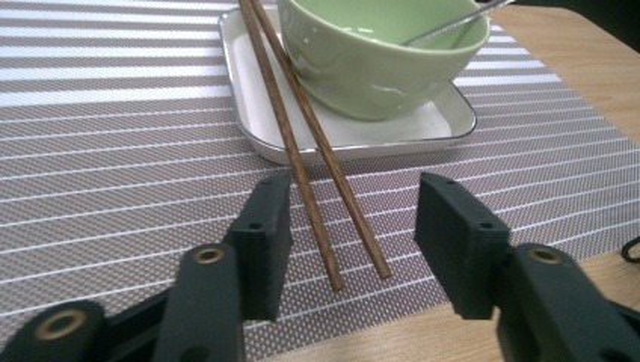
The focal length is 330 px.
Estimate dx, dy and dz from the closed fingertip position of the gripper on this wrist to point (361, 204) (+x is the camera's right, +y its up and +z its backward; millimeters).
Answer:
(12, -5, -60)

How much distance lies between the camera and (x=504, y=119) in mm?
248

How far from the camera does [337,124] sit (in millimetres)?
205

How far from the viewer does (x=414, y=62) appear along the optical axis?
15.1 centimetres

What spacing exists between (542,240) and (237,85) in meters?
0.201

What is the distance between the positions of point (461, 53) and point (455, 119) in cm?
7.3

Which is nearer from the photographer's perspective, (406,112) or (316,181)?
(316,181)

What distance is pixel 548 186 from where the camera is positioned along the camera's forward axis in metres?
0.211

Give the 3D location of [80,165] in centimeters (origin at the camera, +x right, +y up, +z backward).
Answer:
(-11.7, 0.8, -15.8)

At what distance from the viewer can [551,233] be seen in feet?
0.613

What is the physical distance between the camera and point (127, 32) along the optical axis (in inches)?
9.02

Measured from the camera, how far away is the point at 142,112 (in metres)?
0.186

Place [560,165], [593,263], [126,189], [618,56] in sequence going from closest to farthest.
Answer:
[126,189] < [593,263] < [560,165] < [618,56]

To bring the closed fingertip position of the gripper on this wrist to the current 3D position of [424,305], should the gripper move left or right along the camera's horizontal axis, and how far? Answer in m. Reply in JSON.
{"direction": "right", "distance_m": 0.037}

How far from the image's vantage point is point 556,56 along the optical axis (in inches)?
13.31

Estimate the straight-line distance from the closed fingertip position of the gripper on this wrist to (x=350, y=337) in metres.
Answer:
0.059

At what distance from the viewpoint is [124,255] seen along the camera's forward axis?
136 millimetres

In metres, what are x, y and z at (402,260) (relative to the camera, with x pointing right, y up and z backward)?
(0.039, -0.038, -0.158)

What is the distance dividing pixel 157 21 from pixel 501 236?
0.271 meters

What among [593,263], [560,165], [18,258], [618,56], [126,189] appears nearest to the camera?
[18,258]

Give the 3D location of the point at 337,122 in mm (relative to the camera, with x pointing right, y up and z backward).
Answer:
(10, 36, -205)

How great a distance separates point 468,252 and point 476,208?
1.2 centimetres

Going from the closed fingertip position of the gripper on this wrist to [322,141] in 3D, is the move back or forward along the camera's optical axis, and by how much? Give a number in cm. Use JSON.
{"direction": "forward", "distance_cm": 5.0}

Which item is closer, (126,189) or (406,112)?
(126,189)

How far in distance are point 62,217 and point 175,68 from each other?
0.386 feet

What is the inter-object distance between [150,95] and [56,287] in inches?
4.56

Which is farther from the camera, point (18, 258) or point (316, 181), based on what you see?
point (316, 181)
